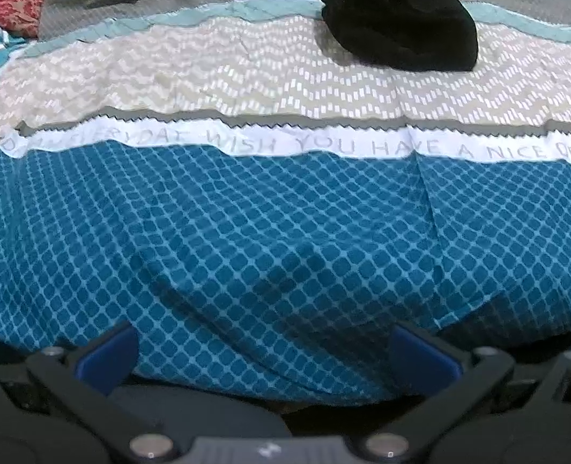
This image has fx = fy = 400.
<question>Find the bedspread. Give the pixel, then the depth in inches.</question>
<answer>x=259, y=251, 10 inches</answer>
